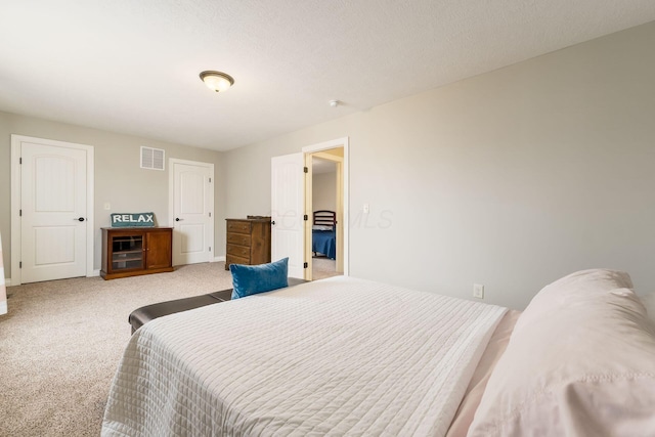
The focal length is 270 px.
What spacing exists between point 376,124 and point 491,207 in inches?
64.3

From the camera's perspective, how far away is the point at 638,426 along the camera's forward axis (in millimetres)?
430

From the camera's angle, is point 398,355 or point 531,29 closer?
point 398,355

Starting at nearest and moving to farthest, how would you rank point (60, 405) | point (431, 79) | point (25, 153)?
point (60, 405)
point (431, 79)
point (25, 153)

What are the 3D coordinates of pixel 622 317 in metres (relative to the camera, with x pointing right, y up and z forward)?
(0.70, -0.24, 0.65)

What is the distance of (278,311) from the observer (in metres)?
1.44

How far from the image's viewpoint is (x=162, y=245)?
4.68m

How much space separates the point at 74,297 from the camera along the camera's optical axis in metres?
3.36

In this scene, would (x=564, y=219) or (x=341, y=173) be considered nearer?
(x=564, y=219)

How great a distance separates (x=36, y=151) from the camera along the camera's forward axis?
12.9 ft

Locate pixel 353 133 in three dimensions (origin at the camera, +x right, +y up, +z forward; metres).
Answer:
(0.35, 1.12, 3.61)

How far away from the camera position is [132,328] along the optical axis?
1717 millimetres

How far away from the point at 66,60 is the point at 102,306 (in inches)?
97.7

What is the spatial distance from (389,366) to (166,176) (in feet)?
18.0

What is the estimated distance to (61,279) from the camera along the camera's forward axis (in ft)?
13.6

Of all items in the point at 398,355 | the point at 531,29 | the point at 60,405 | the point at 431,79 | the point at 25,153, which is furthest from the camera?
the point at 25,153

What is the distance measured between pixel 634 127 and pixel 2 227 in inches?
272

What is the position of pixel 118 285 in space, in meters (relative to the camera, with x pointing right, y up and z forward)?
(-3.01, -0.96, 3.92)

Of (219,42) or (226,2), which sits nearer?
(226,2)

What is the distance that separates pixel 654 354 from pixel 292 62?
2.66 m

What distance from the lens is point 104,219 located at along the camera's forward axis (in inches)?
179

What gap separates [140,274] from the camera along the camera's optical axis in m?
4.43

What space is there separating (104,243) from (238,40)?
403cm
